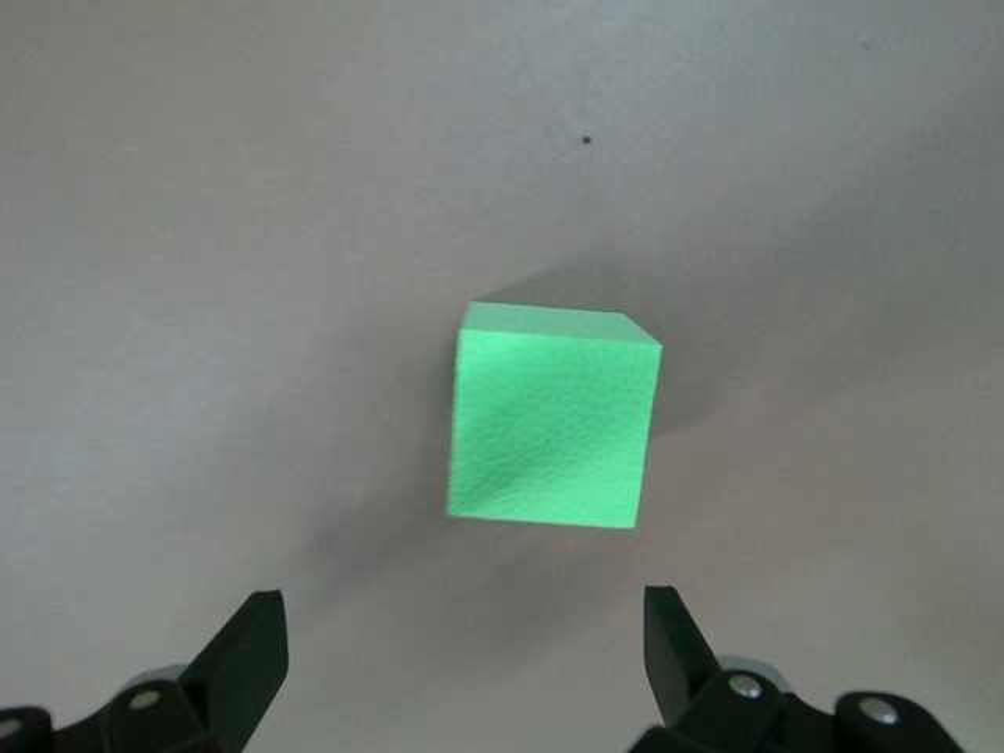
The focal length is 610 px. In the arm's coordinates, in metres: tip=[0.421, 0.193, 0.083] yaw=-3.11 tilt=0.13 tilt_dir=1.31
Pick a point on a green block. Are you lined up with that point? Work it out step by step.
Green block: at (556, 383)
Where the gripper would land: (485, 470)
Error right in the picture ≈ 0.025 m
Error up in the picture ≈ 0.056 m
Picture right, in the arm's axes = (cos(yaw), sin(yaw)) = (cos(-3.11), sin(-3.11)) = (-1.000, -0.032)
Picture up, in the arm's axes = (-sin(yaw), cos(yaw)) = (0.032, -1.000)
Move = error right × picture right + error up × picture up = 0.025 × (-1.000, -0.032) + 0.056 × (0.032, -1.000) = (-0.023, -0.057) m
New position = tip + move = (0.421, 0.193) + (-0.023, -0.057) = (0.398, 0.136) m
Length of the move = √((-0.023)² + (-0.057)²) = 0.061 m
Lined up (within 0.02 m)? 0.061 ≥ 0.02, so no
